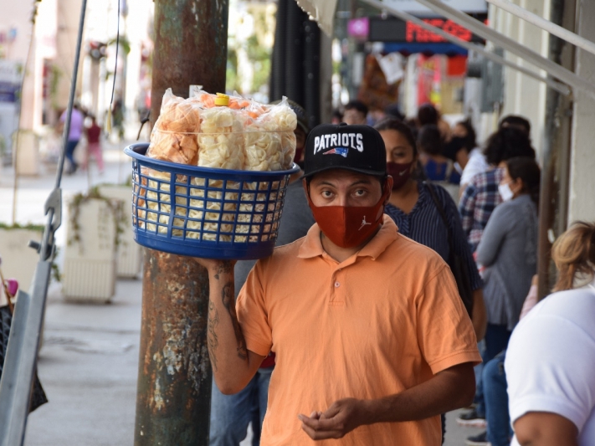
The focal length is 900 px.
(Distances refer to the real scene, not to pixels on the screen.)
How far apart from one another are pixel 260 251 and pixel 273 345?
293 mm

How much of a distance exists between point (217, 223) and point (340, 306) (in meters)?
0.42

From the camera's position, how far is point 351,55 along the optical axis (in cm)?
2482

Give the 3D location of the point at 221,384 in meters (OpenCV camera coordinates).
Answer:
(-0.23, 0.48, 2.67)

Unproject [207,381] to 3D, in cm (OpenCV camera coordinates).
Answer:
(-35, 61, 349)

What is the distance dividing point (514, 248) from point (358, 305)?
3.85 m

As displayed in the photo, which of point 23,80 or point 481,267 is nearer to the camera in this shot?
point 481,267

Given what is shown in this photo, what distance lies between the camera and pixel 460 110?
40.9 m

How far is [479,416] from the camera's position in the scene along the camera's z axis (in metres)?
6.66

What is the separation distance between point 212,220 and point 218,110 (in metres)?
0.32

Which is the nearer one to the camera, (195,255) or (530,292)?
(195,255)

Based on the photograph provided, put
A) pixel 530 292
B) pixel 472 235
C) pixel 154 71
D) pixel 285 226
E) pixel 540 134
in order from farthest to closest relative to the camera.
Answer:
pixel 540 134
pixel 472 235
pixel 530 292
pixel 285 226
pixel 154 71

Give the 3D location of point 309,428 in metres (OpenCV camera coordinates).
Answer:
(0.03, 0.53, 2.33)

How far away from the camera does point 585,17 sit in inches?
207

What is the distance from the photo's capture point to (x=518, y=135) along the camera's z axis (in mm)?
7527

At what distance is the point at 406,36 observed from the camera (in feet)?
50.3

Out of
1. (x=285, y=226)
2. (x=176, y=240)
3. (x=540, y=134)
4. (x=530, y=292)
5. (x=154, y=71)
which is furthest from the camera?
(x=540, y=134)

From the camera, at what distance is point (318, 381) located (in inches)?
98.6

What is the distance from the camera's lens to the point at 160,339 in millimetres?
3401

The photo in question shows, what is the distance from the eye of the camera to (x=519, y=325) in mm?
2409

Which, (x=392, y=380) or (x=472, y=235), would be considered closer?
(x=392, y=380)

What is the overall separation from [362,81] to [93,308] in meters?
15.5

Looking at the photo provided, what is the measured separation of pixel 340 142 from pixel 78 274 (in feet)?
27.3
